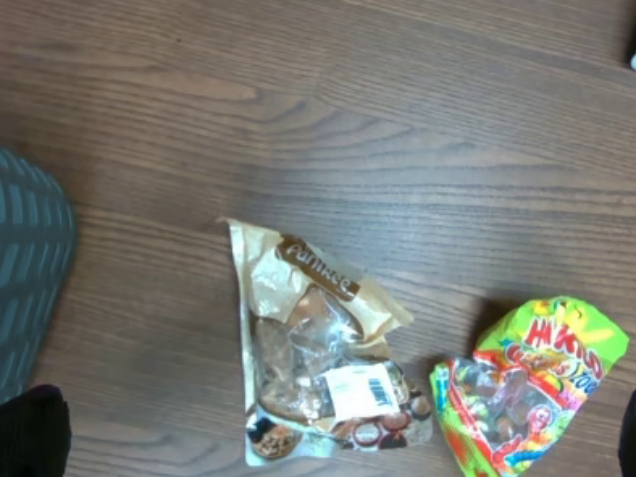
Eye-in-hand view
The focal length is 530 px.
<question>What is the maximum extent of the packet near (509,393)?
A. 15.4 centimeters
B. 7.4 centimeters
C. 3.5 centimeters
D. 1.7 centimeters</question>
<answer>A. 15.4 centimeters</answer>
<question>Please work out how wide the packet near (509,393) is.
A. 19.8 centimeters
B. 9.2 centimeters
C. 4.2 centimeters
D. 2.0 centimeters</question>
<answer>B. 9.2 centimeters</answer>
